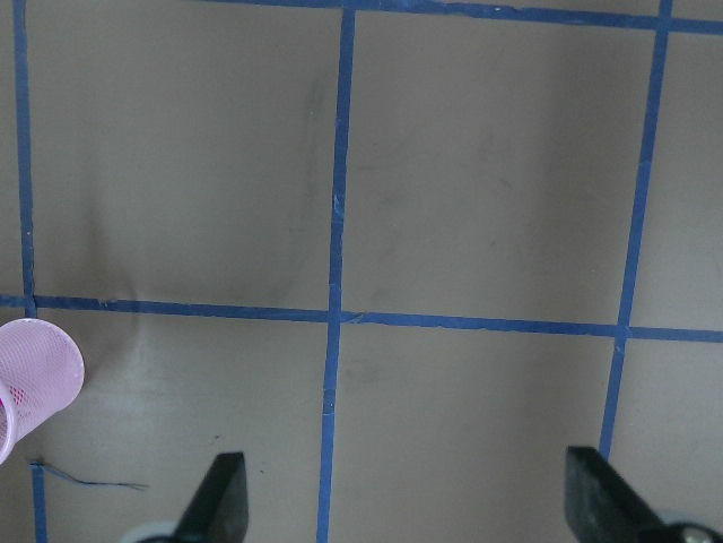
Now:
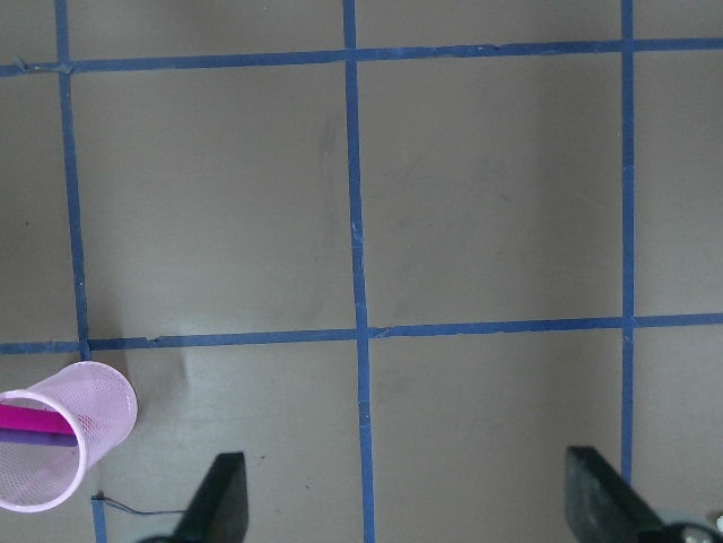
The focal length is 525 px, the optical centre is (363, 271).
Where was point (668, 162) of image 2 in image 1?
[689, 161]
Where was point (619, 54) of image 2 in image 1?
[653, 33]
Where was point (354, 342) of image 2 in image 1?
[324, 325]
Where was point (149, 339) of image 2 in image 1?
[101, 302]
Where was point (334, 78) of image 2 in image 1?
[328, 27]
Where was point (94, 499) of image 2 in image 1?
[33, 464]
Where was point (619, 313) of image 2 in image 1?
[614, 321]
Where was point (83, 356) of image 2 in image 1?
[27, 313]
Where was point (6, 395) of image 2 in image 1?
out of view
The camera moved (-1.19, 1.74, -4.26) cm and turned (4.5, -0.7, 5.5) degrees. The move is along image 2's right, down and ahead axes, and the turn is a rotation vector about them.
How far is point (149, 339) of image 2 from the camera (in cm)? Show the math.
Same point in image 1: (101, 302)
Lens distortion: small
Without the rotation = (101, 302) rotated by (-4.5, 0.7, -5.5) degrees = (113, 368)
Shift in x = 113 - 149 = -36 px
Pixels from centre = 113 - 363 = -250 px
Depth = (focal length × move right - pixels from centre × move ahead) / shift = (525 × (-1.19) - (-250) × (-4.26)) / (-36) = (-624.75 - 1065) / (-36) = -1689.75 / (-36) = 46.9 cm
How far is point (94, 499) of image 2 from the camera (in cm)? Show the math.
Same point in image 1: (33, 464)
Lens distortion: small
Without the rotation = (33, 464) rotated by (-4.5, 0.7, -5.5) degrees = (53, 542)
Shift in y = 542 - 499 = 43 px
Pixels from centre = 542 - 271 = 271 px
Depth = (focal length × move down - pixels from centre × move ahead) / shift = (525 × 1.74 - 271 × (-4.26)) / 43 = (913.5 - (-1154.46)) / 43 = 2067.96 / 43 = 48.1 cm
